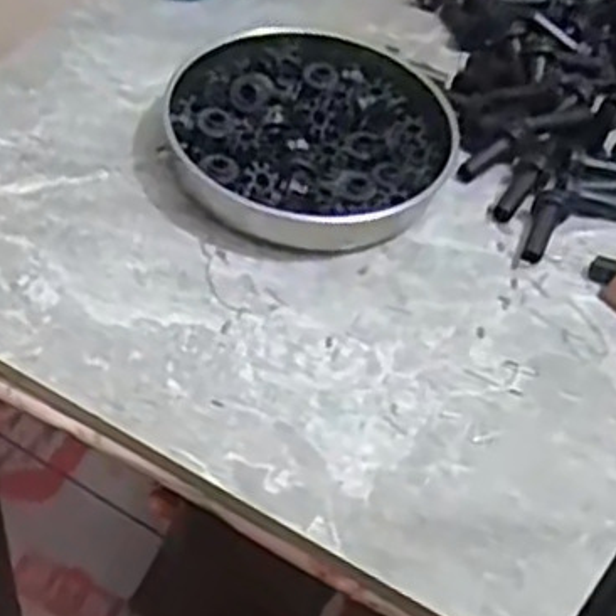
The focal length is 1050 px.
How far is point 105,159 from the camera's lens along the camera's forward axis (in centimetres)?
52.3

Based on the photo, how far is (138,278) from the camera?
0.47 meters

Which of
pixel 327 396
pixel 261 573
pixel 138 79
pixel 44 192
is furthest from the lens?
pixel 261 573

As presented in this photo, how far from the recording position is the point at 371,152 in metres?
0.53

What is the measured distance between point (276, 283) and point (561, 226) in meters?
0.15

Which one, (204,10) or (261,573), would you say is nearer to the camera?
(204,10)

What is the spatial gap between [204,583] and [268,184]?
70.4cm

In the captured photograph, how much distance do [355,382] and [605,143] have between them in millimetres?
213

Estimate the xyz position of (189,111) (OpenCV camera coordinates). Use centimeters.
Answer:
(-5.8, -9.6, 51.7)

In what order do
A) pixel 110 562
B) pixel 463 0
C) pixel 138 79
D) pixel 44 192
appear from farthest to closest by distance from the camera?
pixel 110 562 > pixel 463 0 > pixel 138 79 > pixel 44 192

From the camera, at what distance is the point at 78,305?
0.45 metres

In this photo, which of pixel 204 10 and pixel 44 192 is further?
pixel 204 10

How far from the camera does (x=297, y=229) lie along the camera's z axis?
502 millimetres

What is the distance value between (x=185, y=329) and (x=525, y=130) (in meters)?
0.22

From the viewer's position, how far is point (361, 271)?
494 millimetres

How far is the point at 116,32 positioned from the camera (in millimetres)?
602

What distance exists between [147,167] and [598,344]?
0.751 ft

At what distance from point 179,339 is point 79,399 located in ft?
0.18

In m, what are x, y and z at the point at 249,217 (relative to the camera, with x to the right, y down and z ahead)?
(-0.028, -0.043, 0.502)

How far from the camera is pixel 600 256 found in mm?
516

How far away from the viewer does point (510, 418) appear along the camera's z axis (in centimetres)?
44.9

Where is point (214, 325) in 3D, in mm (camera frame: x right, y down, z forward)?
(-41, 8, 457)

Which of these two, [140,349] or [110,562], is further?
[110,562]
